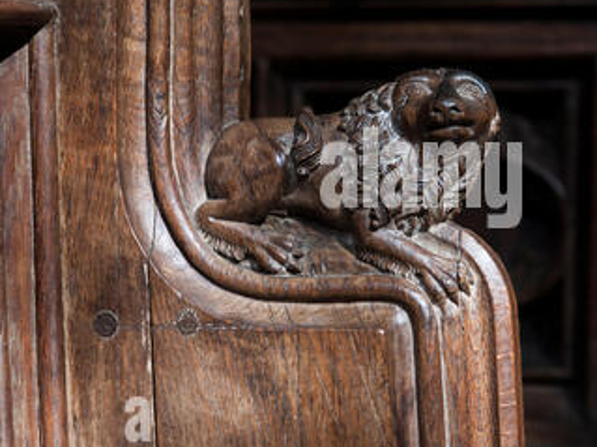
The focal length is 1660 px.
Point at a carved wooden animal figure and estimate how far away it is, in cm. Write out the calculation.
Position in the image: (298, 174)
Opposite edges: (197, 216), (496, 129)
Apparent size = √((496 - 197)² + (216 - 129)²) = 311 px
Actual size ≈ 16.0 cm
Depth = focal length × actual size / apparent size = 1660 × 16.0 / 311 = 85.4 cm
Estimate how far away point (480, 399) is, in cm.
81.1
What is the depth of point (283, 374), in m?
0.810
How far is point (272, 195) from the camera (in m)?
0.864
